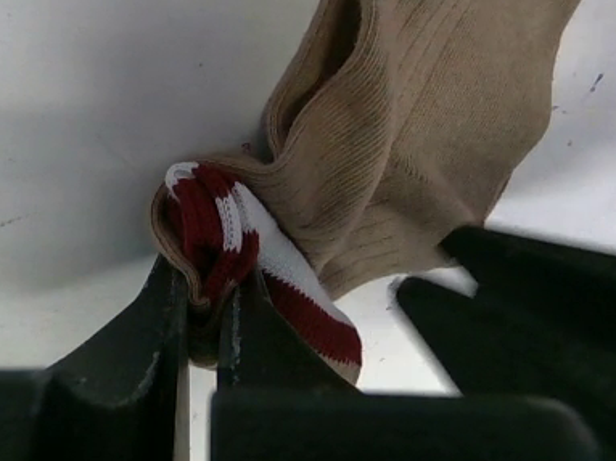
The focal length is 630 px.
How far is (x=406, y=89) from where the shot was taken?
15.3 cm

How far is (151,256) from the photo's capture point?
0.15m

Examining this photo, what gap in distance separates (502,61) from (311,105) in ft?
0.19

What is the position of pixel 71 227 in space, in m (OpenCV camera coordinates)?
(-0.053, -0.001, 0.138)

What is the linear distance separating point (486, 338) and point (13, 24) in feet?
0.34

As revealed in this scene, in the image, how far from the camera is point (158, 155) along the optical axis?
137mm

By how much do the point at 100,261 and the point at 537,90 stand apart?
126 millimetres

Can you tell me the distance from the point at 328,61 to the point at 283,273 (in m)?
0.05

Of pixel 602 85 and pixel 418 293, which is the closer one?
pixel 418 293

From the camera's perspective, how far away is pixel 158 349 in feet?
0.28

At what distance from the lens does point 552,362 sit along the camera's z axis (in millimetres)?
118

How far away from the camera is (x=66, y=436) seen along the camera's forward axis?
4.0 centimetres

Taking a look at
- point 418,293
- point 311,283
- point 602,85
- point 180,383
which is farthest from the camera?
point 602,85

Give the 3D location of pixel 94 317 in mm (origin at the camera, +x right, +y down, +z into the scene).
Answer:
(-55, 22, 160)

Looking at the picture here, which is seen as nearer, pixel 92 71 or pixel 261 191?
pixel 92 71

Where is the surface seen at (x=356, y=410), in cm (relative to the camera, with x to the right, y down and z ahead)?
(0.2, 0.9, 3.4)

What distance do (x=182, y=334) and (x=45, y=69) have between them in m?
0.06

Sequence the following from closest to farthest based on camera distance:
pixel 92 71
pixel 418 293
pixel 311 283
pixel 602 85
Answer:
pixel 92 71 < pixel 418 293 < pixel 311 283 < pixel 602 85

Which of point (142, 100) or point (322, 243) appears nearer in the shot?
point (142, 100)

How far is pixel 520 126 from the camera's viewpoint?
184 millimetres

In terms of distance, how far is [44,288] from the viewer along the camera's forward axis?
0.476 feet

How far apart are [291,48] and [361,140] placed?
0.03 meters

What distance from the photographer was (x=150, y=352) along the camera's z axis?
85 millimetres
